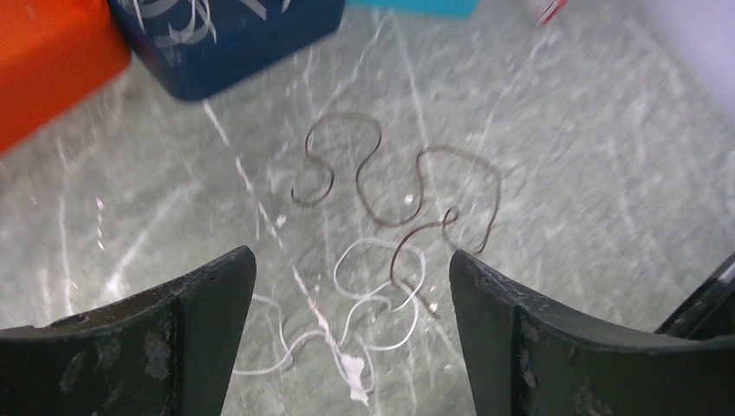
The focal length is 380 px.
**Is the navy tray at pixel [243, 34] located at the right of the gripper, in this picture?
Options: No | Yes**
No

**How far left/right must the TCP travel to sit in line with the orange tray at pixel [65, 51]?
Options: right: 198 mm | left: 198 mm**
left: 198 mm

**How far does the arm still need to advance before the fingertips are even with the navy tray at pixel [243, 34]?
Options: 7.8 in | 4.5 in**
7.8 in

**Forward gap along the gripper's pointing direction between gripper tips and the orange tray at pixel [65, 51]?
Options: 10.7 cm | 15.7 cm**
15.7 cm

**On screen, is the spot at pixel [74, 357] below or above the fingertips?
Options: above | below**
below

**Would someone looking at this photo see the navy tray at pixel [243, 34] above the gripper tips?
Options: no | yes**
yes

